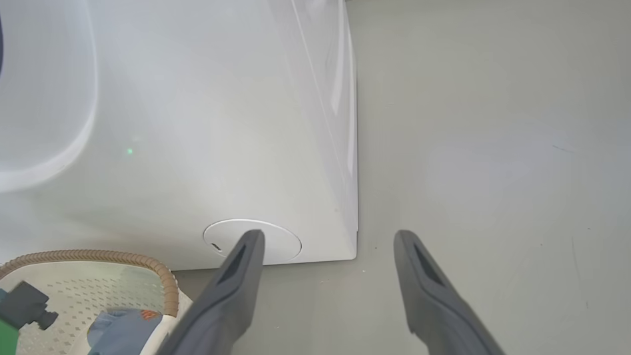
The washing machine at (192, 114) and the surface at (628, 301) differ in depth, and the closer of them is the washing machine at (192, 114).
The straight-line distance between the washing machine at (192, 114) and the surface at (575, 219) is 0.398 m.
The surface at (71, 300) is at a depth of 0.395 m.
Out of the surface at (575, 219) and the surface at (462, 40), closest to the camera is the surface at (575, 219).
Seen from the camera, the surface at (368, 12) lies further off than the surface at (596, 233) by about 0.392 m.
